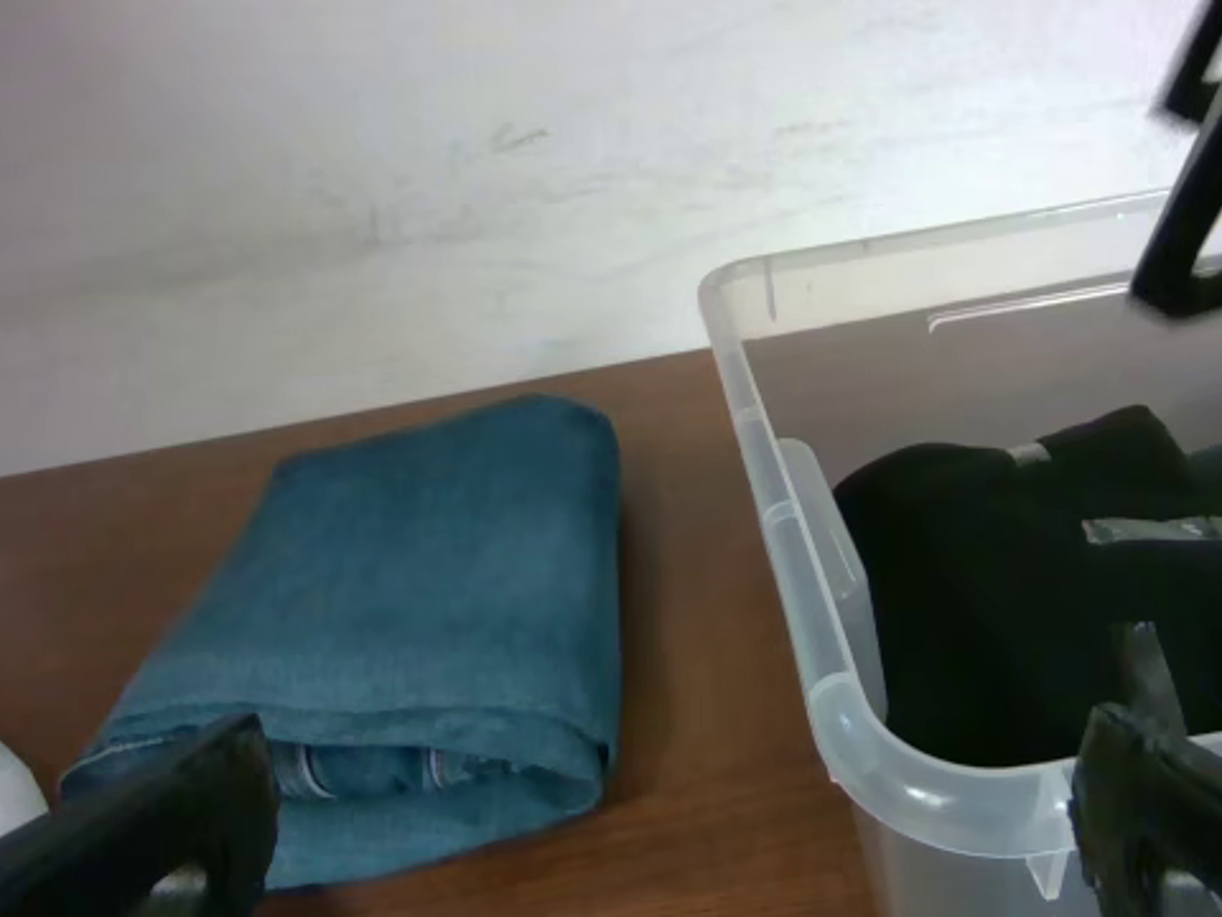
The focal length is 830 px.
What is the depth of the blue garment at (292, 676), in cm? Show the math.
Real size: about 19.4 cm
Edges: (102, 726), (618, 593)
Size in the image = sqrt((618 - 102)^2 + (726 - 593)^2) = 533 px
Distance from the camera = focal length * real size / size in the image = 830 * 19.4 / 533 = 30.2 cm
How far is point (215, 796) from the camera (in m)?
0.083
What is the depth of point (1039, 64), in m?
0.551
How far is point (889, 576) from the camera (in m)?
0.283
